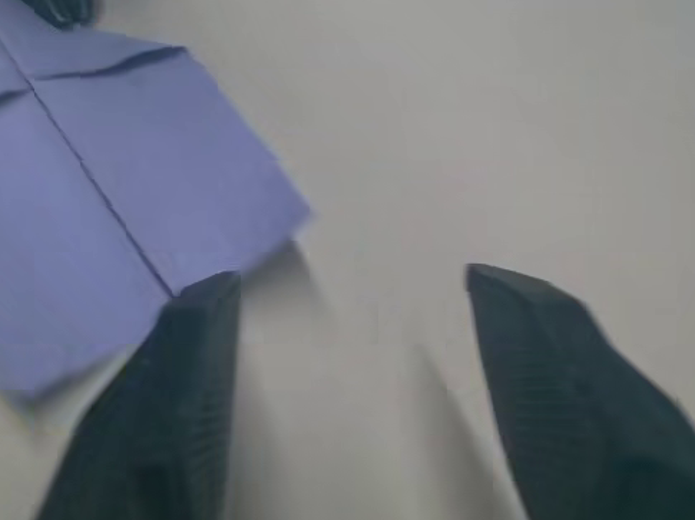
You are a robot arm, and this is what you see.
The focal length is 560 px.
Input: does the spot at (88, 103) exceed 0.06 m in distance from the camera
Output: yes
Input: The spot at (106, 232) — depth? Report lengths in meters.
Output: 0.124
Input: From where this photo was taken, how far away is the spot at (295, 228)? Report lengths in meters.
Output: 0.139
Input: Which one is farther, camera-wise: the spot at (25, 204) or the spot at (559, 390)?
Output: spot at (25, 204)
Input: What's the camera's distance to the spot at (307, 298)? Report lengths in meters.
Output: 0.130
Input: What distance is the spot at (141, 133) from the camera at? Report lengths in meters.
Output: 0.140
